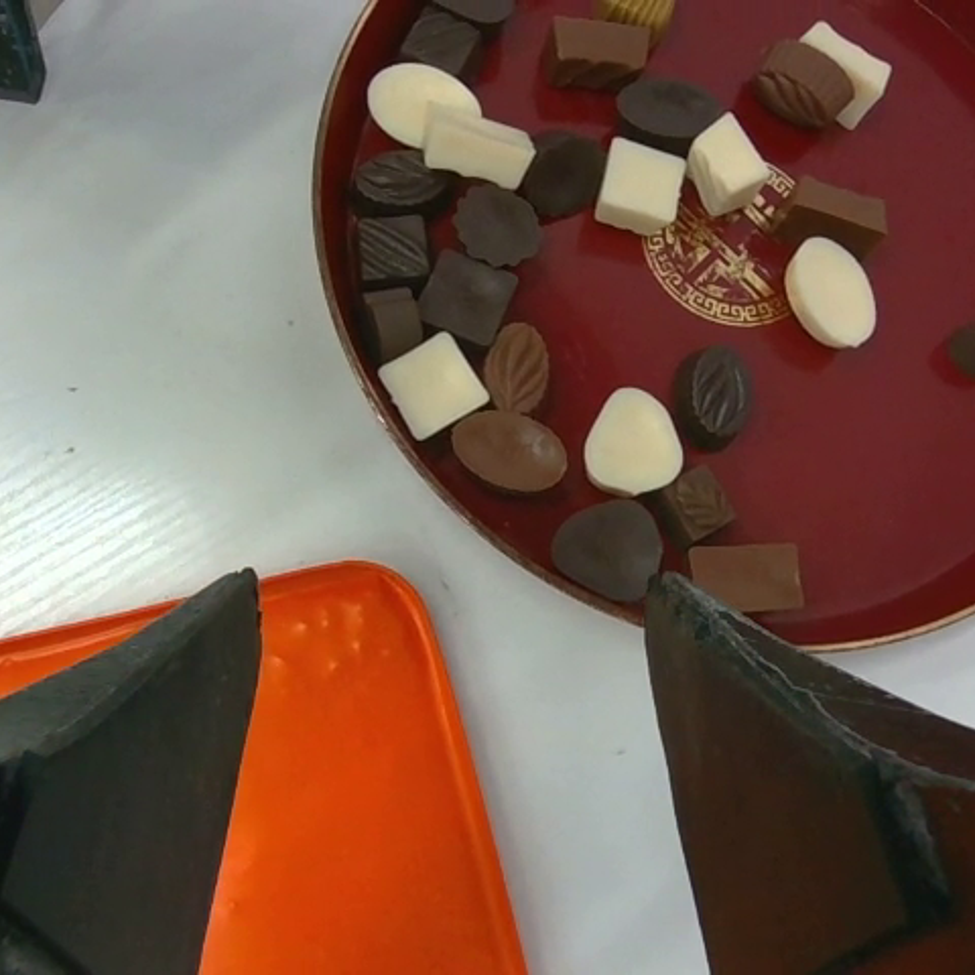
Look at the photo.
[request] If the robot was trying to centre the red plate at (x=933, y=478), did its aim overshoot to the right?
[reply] no
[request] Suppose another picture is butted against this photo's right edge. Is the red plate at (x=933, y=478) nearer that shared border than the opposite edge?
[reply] yes
